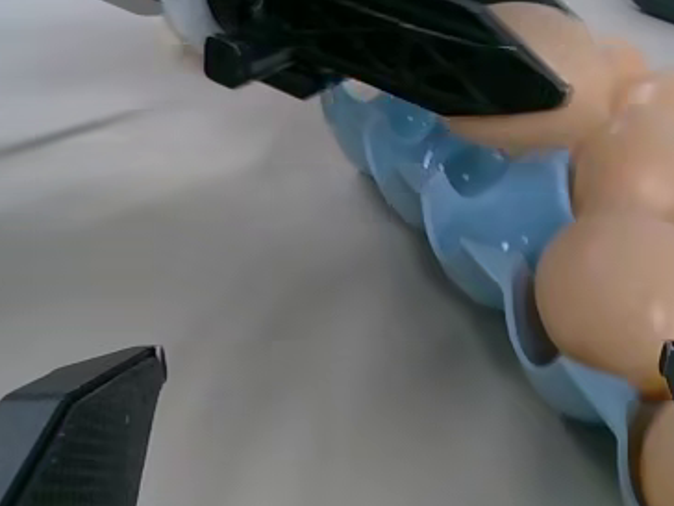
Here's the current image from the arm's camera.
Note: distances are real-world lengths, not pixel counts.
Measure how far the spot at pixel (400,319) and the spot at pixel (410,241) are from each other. 44 millimeters.
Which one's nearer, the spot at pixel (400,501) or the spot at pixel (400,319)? The spot at pixel (400,501).
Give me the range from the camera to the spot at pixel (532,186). 224 millimeters.
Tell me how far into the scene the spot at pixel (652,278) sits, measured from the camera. 171 millimeters.
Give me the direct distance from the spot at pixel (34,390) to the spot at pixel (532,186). 177 millimeters.
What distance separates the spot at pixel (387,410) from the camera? 192 millimeters.
